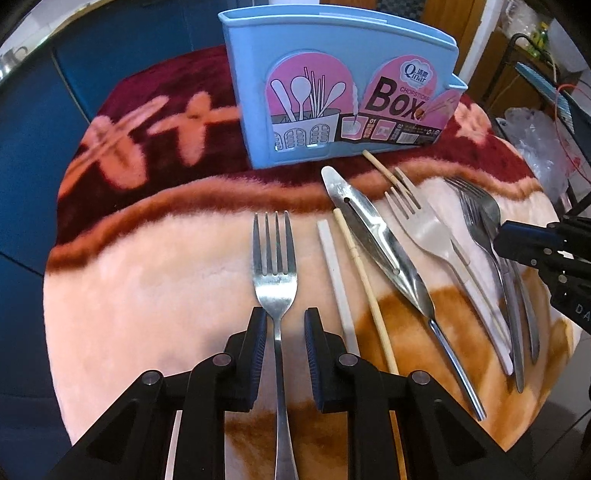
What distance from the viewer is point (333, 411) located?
0.063m

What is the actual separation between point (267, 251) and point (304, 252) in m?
0.021

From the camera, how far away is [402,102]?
13.2 centimetres

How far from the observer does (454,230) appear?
145 millimetres

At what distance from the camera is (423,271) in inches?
5.19

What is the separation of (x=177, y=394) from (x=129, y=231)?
12.1 cm

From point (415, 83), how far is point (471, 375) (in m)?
0.193

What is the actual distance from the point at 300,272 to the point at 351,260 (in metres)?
0.030

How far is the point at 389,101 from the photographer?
12.9cm

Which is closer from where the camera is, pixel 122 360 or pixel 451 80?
pixel 122 360

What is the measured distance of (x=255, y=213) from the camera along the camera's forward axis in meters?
0.143

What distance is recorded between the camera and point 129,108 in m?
0.205

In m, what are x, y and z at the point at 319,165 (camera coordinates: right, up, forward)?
(0.017, 0.053, 0.163)

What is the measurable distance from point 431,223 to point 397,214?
2.5cm

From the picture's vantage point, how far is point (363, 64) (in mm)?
101

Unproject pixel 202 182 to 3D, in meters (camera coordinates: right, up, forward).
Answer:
(-0.065, 0.041, 0.153)

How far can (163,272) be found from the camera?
0.407 ft

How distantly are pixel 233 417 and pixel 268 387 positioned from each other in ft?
0.087

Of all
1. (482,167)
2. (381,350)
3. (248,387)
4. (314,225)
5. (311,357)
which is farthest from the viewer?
(482,167)

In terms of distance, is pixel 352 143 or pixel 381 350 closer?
pixel 381 350

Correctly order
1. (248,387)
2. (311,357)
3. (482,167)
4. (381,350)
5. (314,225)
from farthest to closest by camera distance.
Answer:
(482,167) → (314,225) → (381,350) → (311,357) → (248,387)

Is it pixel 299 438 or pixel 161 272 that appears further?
pixel 161 272

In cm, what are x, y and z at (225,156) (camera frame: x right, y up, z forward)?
(-5.3, 6.5, 16.9)
